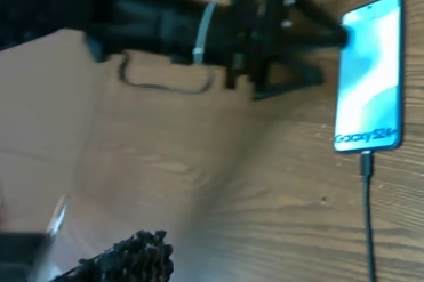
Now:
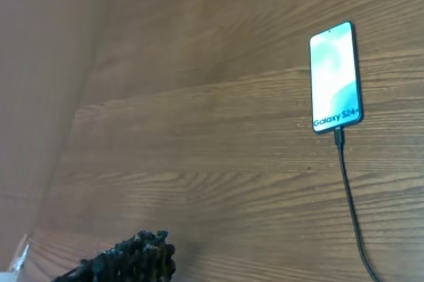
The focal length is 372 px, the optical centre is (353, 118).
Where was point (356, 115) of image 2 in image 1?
[392, 139]
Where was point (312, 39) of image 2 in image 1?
[345, 17]
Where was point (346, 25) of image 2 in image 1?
[393, 0]
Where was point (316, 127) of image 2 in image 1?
[337, 145]
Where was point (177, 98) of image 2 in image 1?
[195, 74]
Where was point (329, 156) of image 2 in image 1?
[351, 189]
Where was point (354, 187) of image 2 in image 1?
[379, 244]
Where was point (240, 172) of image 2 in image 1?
[247, 183]
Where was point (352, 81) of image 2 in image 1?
[393, 86]
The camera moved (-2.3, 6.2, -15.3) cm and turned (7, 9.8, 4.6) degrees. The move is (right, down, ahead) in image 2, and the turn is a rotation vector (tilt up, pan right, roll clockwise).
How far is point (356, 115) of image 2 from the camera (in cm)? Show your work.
Match in image 1: (392, 139)
Lens distortion: small
With the camera's turn undone = (392, 139) rotated by (-7, -9.8, -4.6) degrees = (332, 184)
Parallax in y = 184 - 115 = 69 px
Pixels from centre = 184 - 118 = 66 px
Depth = (focal length * move down - pixels from centre * move ahead) / parallax = (372 * 6.2 - 66 * (-15.3)) / 69 = (2306.4 - (-1009.8)) / 69 = 3316.2 / 69 = 48.1 cm
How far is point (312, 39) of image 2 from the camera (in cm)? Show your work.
Match in image 1: (345, 17)
Lens distortion: small
With the camera's turn undone = (345, 17) rotated by (-7, -9.8, -4.6) degrees = (275, 67)
Parallax in x = 275 - 312 = -37 px
Pixels from centre = 275 - 353 = -78 px
Depth = (focal length * move right - pixels from centre * move ahead) / parallax = (372 * (-2.3) - (-78) * (-15.3)) / (-37) = (-855.6 - 1193.4) / (-37) = -2049 / (-37) = 55.4 cm
